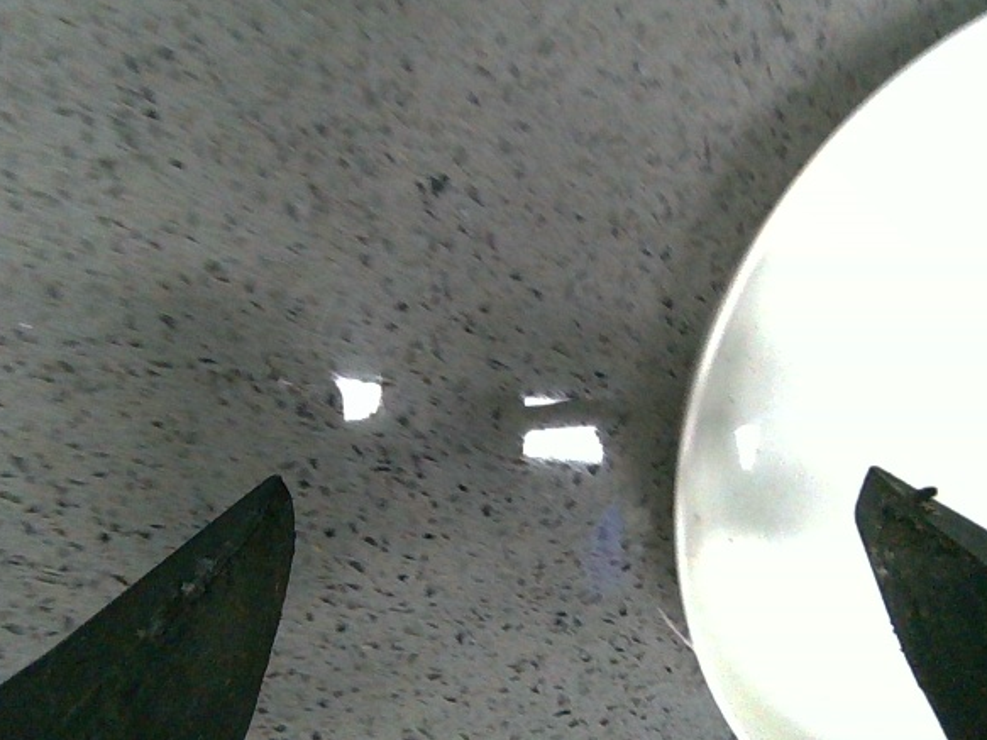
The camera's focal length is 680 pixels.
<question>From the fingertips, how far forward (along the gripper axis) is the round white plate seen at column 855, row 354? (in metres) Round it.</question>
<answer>0.04 metres</answer>
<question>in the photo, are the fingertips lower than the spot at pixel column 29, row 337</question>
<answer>yes</answer>
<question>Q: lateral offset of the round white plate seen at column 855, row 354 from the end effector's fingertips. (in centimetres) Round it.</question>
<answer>6 centimetres to the right</answer>
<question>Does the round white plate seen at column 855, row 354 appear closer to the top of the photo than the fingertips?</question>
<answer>yes</answer>
